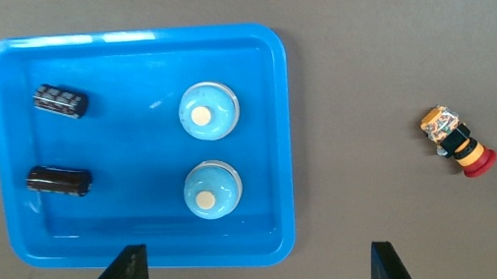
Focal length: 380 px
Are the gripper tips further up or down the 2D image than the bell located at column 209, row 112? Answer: The gripper tips are further down in the 2D image.
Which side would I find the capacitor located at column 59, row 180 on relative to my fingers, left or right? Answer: For the capacitor located at column 59, row 180, it's left.
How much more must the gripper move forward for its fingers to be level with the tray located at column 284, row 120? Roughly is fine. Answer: It's 23 centimeters.
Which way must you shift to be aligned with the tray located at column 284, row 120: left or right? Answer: Right.
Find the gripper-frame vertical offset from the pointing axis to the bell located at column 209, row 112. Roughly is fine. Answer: The TCP, moving up or down in the end effector's frame to center on the bell located at column 209, row 112, needs to go 3 centimeters up.
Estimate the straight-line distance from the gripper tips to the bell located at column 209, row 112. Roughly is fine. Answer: About 24 centimeters from the bell located at column 209, row 112.
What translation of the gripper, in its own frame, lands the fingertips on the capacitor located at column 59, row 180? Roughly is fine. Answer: Go 24 centimeters left, 5 centimeters down and 26 centimeters forward.
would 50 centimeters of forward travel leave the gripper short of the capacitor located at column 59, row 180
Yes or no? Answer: no
